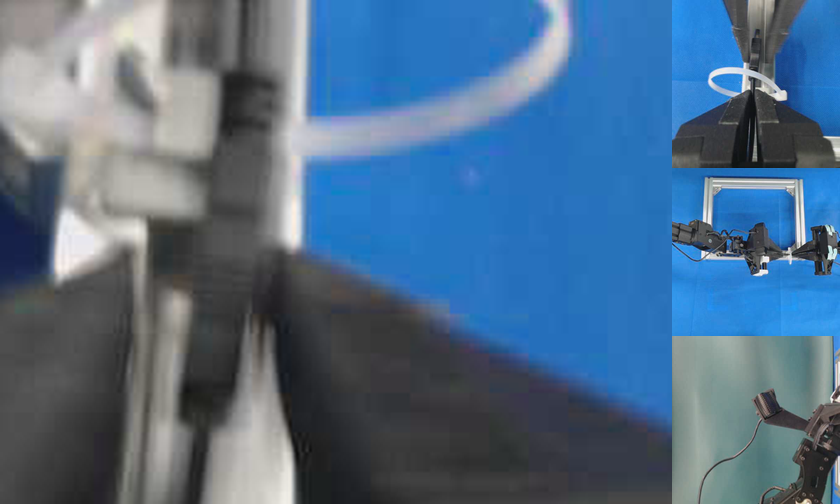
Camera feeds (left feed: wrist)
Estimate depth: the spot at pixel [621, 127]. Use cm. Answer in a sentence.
The spot at pixel [621, 127] has a depth from the camera of 23.7 cm.
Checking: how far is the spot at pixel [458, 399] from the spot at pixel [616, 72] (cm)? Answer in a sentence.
The Euclidean distance from the spot at pixel [458, 399] to the spot at pixel [616, 72] measures 15.8 cm.
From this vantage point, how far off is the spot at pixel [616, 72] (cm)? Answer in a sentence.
Along the camera's viewing axis, the spot at pixel [616, 72] is 24.2 cm out.
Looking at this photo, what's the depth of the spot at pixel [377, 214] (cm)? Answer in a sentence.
From the lens, the spot at pixel [377, 214] is about 22.2 cm away.
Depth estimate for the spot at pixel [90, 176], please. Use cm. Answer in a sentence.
The distance between the lens and the spot at pixel [90, 176] is 18.5 cm.
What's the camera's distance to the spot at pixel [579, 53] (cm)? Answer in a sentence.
The camera sees the spot at pixel [579, 53] at a depth of 24.2 cm.
